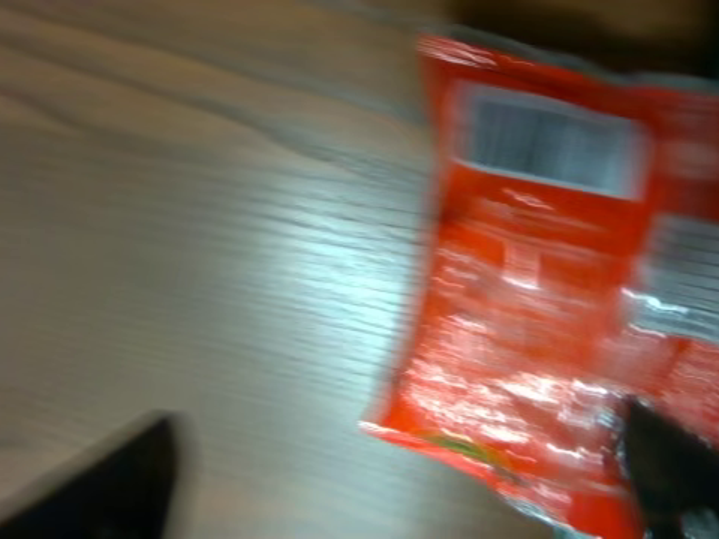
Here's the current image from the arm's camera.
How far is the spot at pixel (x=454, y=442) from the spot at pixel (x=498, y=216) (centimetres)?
9.1 cm.
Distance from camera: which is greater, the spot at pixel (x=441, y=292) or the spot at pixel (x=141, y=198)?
The spot at pixel (x=141, y=198).
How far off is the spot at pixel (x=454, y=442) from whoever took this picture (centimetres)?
18.2 cm.
